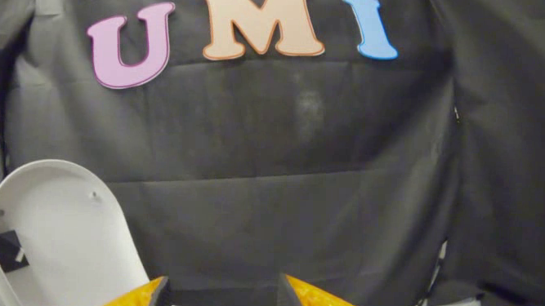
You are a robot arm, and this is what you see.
### Does the point at (302, 22) lie beyond 10 inches of the camera? Write 1 for yes and 0 for no.
1

### what depth is the point at (225, 126) at
27.3 inches.

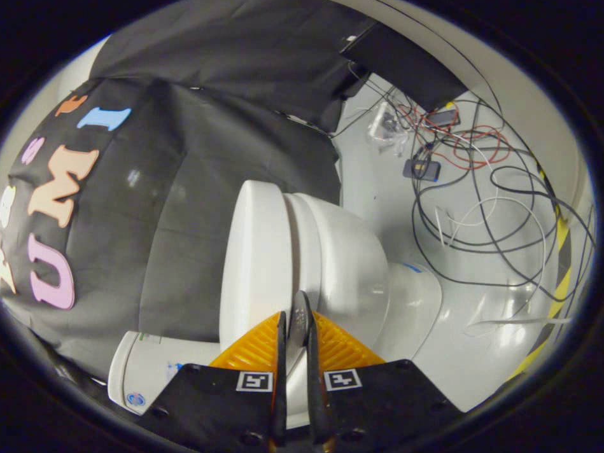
### Does the point at (134, 305) lie beyond 7.9 inches of the camera? Write 1 for yes and 0 for no.
1

### what depth is the point at (299, 161) at
33.1 inches.

